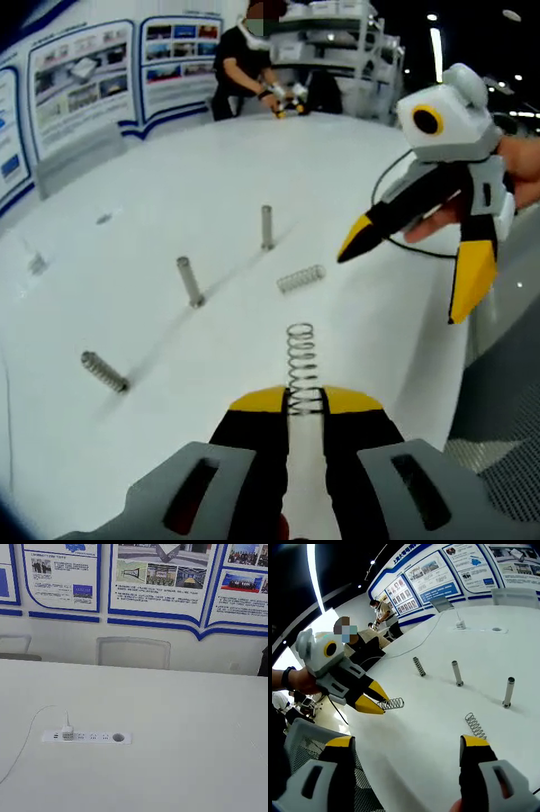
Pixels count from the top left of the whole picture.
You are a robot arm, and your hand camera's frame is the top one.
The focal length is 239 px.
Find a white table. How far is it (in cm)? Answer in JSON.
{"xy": [161, 181], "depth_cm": 45.2}
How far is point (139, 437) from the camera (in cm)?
12.9
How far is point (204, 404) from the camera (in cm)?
16.1
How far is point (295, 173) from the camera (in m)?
0.484
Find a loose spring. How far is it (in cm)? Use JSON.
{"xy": [300, 278], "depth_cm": 25.3}
